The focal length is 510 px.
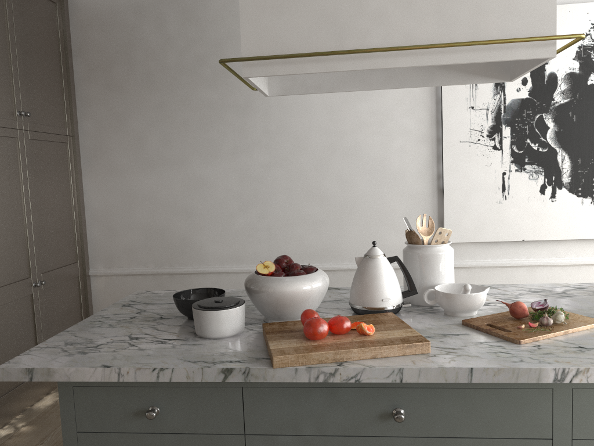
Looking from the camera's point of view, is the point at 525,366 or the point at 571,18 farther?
the point at 571,18

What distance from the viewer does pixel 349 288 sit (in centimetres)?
206

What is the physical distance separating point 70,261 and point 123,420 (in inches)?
80.3

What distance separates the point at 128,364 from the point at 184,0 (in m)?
2.50

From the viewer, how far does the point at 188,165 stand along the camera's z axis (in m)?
3.22

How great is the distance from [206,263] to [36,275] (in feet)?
3.15

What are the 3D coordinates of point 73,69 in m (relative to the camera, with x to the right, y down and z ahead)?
(-1.41, -0.97, 3.24)

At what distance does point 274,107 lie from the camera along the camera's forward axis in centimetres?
313

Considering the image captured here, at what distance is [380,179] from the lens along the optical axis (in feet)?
10.2

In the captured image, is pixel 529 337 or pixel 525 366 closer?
pixel 525 366

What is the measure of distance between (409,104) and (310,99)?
593mm

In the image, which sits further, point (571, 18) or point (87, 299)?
point (87, 299)

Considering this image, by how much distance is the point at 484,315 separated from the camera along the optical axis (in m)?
1.60

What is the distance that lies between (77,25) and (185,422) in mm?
2759

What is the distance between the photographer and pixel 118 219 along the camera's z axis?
3.31 metres

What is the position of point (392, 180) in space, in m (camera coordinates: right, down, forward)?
(0.57, -0.25, 3.09)

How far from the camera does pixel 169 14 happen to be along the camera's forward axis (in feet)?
10.3

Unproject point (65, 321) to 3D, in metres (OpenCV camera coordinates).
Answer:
(-1.40, 0.60, 3.11)

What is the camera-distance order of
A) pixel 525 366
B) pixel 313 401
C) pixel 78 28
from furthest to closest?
pixel 78 28, pixel 313 401, pixel 525 366

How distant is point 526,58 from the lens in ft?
4.78

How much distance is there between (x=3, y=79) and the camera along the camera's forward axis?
263 cm

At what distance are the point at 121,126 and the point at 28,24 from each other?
2.42ft

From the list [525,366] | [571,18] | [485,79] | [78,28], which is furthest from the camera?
[78,28]
